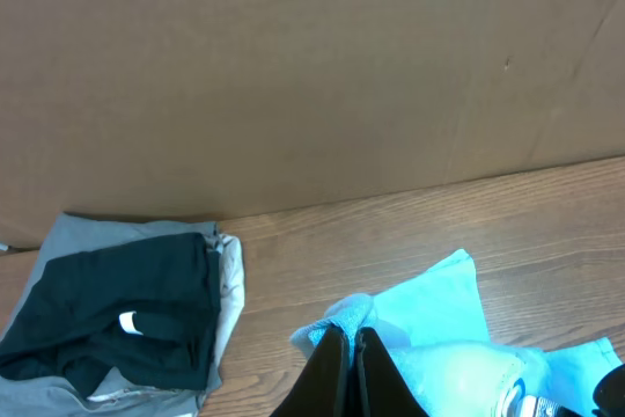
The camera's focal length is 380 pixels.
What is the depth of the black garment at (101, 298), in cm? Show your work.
Real size ≈ 15.6 cm
Edge pixels: (98, 250), (106, 375)
Apparent size = √((106 - 98)² + (375 - 250)²) = 125 px
Distance = focal length × real size / apparent size = 380 × 15.6 / 125 = 47.4 cm
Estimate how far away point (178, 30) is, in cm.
31.8
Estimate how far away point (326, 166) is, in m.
0.536
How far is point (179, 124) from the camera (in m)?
0.418
